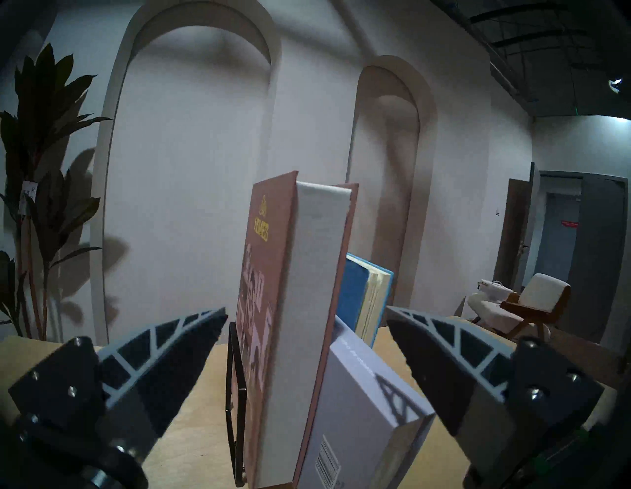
How far are the lavender-grey book near 362,403 and pixel 146,31 from each other? Round it. Say it as you would aloud.
One hundred seventy-seven centimetres

Are the camera and pixel 429,21 separated by more than 80 centimetres?
Yes

Depth to the thick brown book near 270,323, please. Round it. Say it as you would aloud.
Fifteen centimetres

Is the lavender-grey book near 362,403 more distant from the camera than 5 centimetres?
Yes

If I'm looking through this camera, how far away is pixel 346,150? Round it. Say it as you would aloud.
One hundred forty-two centimetres

How far away from the viewer does pixel 254,84 sit? Round it. Say it as you would aloud.
One hundred thirty centimetres

Between pixel 146,31 and pixel 337,189, which is at greater depth?
Pixel 146,31

